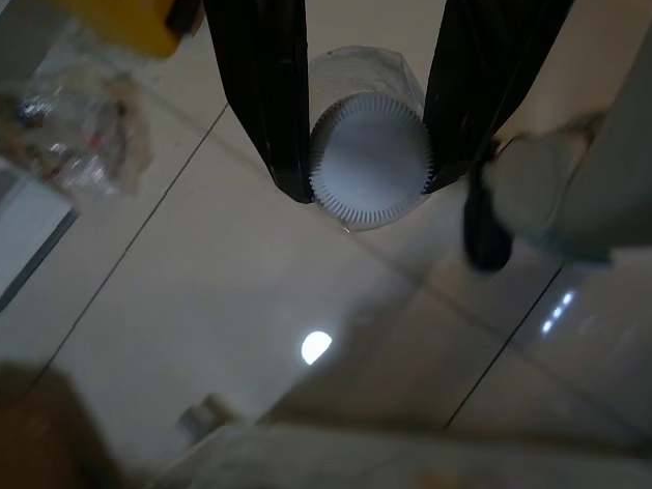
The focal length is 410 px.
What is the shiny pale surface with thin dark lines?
floor

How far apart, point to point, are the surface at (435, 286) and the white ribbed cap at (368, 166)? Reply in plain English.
Just about 57.9 centimetres.

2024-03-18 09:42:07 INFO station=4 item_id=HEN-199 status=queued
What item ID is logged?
The logged item ID is HEN-199.

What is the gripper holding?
a bottle with a white ribbed cap

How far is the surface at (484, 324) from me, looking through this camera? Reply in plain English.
Somewhere near 62.5 centimetres.

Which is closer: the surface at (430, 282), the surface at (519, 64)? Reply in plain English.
Going with the surface at (519, 64).

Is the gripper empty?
No, there is something between its jaws.

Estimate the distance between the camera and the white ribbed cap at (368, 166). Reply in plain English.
That's 8.6 centimetres.

